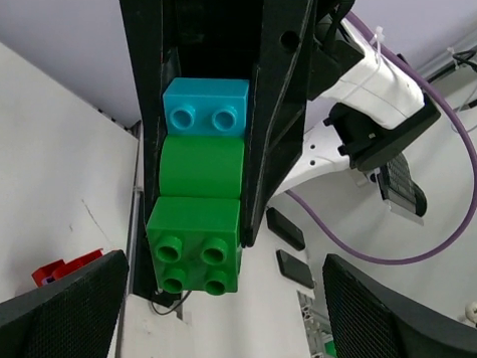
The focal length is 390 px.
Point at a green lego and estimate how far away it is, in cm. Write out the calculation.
Position in the image: (192, 232)
Edges: (191, 289), (194, 198)
Span in pixels = sqrt((194 - 191)**2 + (289 - 198)**2) = 91 px
Actual span ~ 3.3 cm
Distance from the camera = focal length * actual span / span in pixels = 390 * 3.3 / 91 = 14.1 cm
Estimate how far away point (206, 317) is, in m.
0.67
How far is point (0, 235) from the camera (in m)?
0.45
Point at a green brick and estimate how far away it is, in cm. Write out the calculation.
Position in the image: (198, 165)
Edges: (159, 164), (242, 168)
Span in pixels = sqrt((242 - 159)**2 + (168 - 164)**2) = 83 px
Actual span ~ 3.1 cm
Distance from the camera = focal length * actual span / span in pixels = 390 * 3.1 / 83 = 14.6 cm
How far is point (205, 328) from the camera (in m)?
0.65
